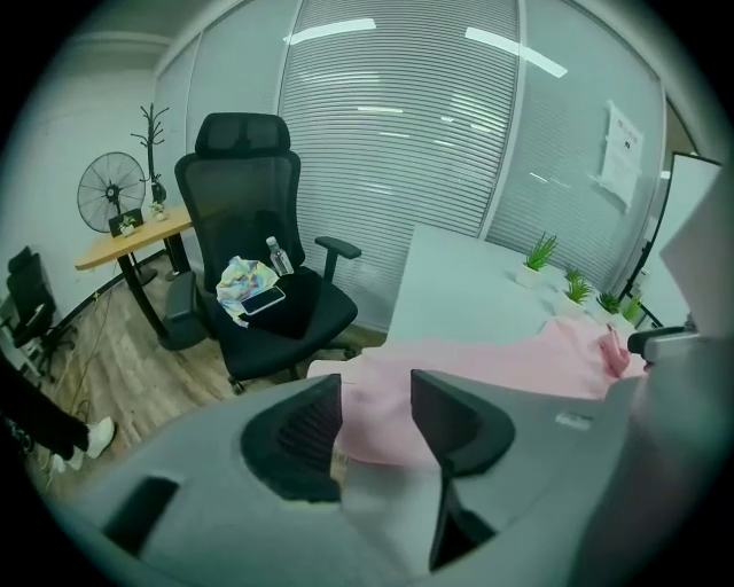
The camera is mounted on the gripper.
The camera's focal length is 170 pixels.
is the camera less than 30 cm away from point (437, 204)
no
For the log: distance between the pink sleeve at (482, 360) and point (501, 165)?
about 79 cm
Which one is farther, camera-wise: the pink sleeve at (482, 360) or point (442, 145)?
point (442, 145)
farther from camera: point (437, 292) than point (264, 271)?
no
